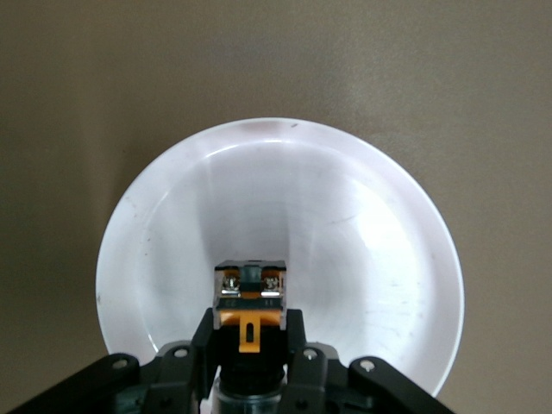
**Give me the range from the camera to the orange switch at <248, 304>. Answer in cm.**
13.1 centimetres

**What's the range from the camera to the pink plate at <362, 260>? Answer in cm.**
17.6 centimetres

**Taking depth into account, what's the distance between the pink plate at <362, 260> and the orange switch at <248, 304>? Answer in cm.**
7.3 centimetres

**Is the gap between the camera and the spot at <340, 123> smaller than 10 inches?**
yes

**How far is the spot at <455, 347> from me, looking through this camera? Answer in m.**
0.159 metres

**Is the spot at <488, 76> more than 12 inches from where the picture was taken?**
no

